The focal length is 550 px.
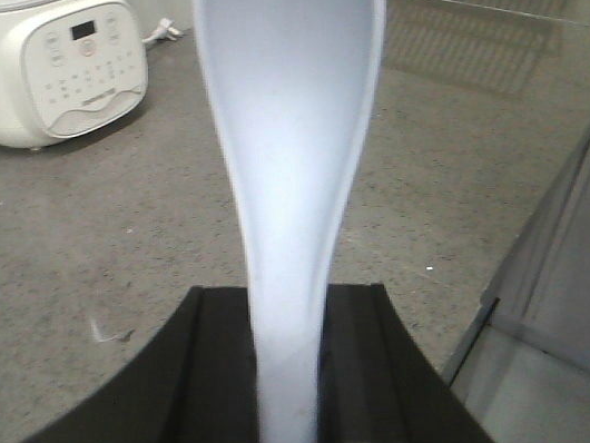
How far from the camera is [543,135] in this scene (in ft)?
2.174

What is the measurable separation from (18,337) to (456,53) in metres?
0.720

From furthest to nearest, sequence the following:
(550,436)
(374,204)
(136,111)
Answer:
(550,436), (136,111), (374,204)

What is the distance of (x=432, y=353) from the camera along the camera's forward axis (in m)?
0.416

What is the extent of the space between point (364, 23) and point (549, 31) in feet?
3.163

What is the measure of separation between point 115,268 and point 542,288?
0.951 metres

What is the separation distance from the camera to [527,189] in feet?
1.890

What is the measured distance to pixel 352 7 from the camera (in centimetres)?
10.3

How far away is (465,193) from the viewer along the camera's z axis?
1.868 ft

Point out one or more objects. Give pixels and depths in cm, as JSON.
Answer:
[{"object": "pale white-bluish spoon", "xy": [289, 109], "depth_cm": 11.3}, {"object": "grey counter", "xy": [77, 274], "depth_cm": 47.3}]

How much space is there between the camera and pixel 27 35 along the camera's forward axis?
0.517m

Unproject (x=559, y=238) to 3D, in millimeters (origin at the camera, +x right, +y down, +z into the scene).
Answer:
(490, 31, 1037)

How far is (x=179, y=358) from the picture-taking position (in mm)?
87

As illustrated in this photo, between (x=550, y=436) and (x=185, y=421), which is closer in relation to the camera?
(x=185, y=421)

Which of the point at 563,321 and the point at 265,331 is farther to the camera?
the point at 563,321

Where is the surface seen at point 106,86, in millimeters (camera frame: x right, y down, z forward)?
(-212, -152, 607)

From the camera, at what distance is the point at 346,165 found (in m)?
0.109

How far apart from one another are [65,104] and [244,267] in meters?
0.289
